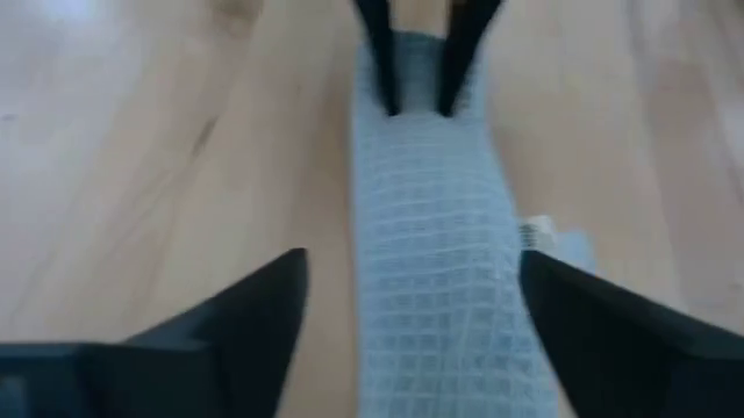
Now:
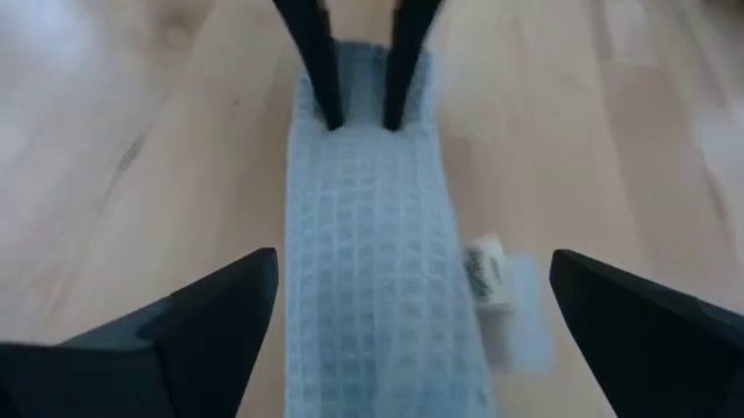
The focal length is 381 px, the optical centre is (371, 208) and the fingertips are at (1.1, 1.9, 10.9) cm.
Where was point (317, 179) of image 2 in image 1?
[381, 161]
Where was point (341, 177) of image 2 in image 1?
[402, 159]
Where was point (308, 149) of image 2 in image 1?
[370, 133]
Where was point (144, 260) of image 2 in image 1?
[223, 240]
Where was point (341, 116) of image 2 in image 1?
[399, 103]
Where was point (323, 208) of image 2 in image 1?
[387, 188]
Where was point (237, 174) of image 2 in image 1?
[302, 159]
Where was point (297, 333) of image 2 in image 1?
[373, 313]
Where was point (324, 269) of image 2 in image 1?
[398, 248]
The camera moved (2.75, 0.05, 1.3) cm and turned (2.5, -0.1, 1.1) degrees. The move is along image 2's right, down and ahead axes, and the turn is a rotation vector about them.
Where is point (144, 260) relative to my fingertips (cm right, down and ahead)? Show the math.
Same point in image 1: (223, 240)
Lens distortion: small
Without the rotation = (223, 240) rotated by (-2.5, 0.1, -1.1) degrees = (224, 260)
Shift in x = 224 - 144 = 80 px
Pixels from centre = 224 - 371 = -147 px
Depth = (focal length × move right - pixels from centre × move ahead) / shift = (381 × 2.75 - (-147) × 1.3) / 80 = (1047.75 - (-191.1)) / 80 = 1238.85 / 80 = 15.5 cm
Right of the camera = (x - centre x) × depth / focal length = (144 - 371) × 15.5 / 381 = -9.2 cm
Down from the camera = (y - centre y) × depth / focal length = (260 - 208) × 15.5 / 381 = 2.1 cm
Offset = (right, down, depth) - fingertips = (-9.2, 2.1, 15.5) - (1.1, 1.9, 10.9) = (-10.3, 0.2, 4.6) cm
If I closed now, would that point be between the fingertips? no
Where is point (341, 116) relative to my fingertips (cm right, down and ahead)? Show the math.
Same point in image 1: (399, 103)
Lens distortion: small
Without the rotation = (399, 103) rotated by (-2.5, 0.1, -1.1) degrees = (398, 120)
Shift in x = 398 - 341 = 57 px
Pixels from centre = 398 - 371 = 27 px
Depth = (focal length × move right - pixels from centre × move ahead) / shift = (381 × 2.75 - 27 × 1.3) / 57 = (1047.75 - 35.1) / 57 = 1012.65 / 57 = 17.8 cm
Right of the camera = (x - centre x) × depth / focal length = (341 - 371) × 17.8 / 381 = -1.4 cm
Down from the camera = (y - centre y) × depth / focal length = (116 - 208) × 17.8 / 381 = -4.3 cm
Offset = (right, down, depth) - fingertips = (-1.4, -4.3, 17.8) - (1.1, 1.9, 10.9) = (-2.5, -6.2, 6.9) cm
If I closed now, would that point be between the fingertips? no
